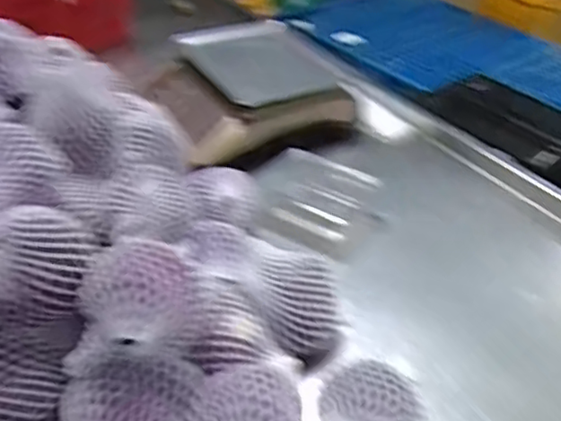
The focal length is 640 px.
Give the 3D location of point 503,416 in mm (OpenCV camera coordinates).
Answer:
(267, 246, 743)

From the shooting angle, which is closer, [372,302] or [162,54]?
[372,302]

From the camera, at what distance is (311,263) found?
81.4 cm

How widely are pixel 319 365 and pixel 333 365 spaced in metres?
0.018

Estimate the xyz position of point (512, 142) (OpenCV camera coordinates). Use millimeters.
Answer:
(781, -230, 2106)

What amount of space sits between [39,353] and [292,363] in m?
0.273

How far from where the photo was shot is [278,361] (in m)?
0.720

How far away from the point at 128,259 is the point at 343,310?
12.60 inches

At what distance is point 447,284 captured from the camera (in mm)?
922

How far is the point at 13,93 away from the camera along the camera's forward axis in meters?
0.938

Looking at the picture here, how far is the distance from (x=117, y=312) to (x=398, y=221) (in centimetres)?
53.3

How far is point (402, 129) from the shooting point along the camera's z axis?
1.241 m

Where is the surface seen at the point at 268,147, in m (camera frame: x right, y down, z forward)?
(-0.020, -0.115, 1.192)

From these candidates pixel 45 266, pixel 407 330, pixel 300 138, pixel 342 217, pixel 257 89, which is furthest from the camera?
pixel 257 89

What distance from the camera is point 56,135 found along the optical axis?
0.817 m

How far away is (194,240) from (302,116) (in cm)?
46.7

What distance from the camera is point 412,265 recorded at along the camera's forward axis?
3.117 ft

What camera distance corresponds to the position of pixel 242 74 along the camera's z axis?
5.010 feet

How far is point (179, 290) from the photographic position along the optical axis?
25.91 inches

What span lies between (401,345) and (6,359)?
467 millimetres

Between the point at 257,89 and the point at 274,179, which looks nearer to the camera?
the point at 274,179

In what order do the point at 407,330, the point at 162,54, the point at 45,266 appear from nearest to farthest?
the point at 45,266, the point at 407,330, the point at 162,54

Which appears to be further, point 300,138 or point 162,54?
point 162,54
